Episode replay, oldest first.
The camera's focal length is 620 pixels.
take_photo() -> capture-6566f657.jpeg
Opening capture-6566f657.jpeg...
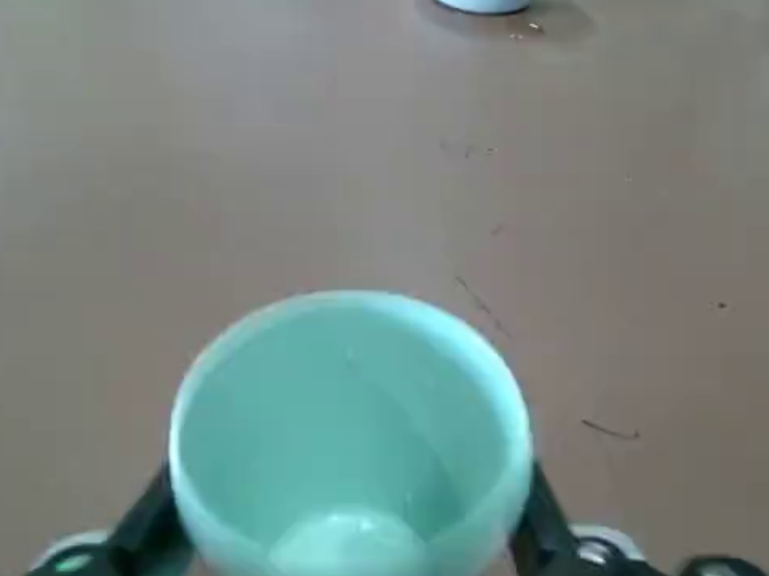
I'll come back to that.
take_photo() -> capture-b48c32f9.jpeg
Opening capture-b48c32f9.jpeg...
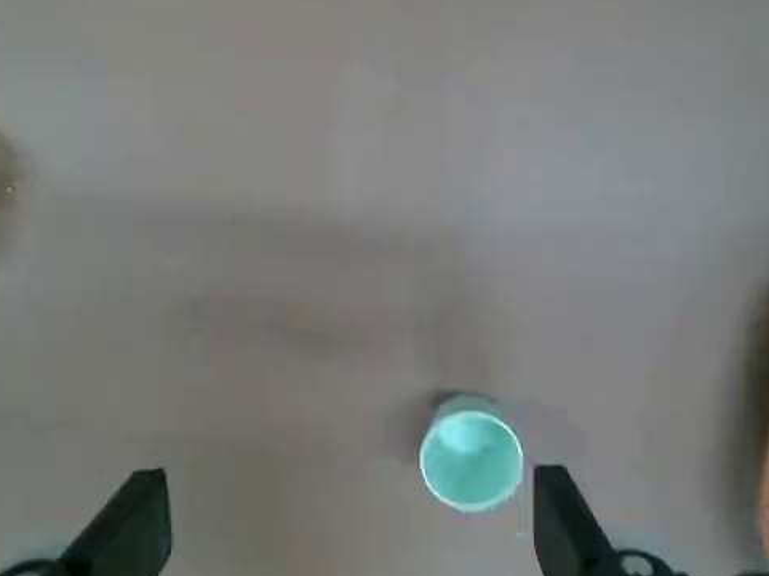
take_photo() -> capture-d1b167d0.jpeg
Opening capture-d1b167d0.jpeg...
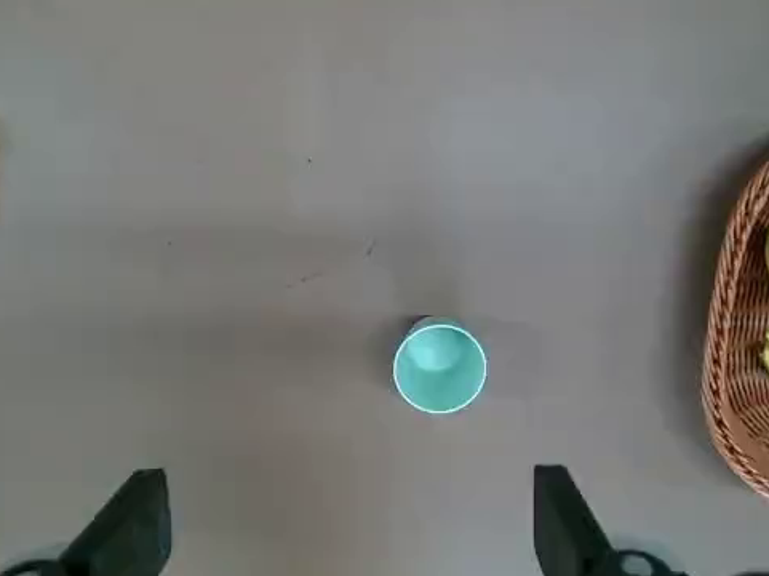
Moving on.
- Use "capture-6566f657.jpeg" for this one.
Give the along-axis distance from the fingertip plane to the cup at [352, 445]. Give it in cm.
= 0.6
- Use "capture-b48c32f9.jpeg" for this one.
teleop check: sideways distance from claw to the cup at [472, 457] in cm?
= 7.8 to the right
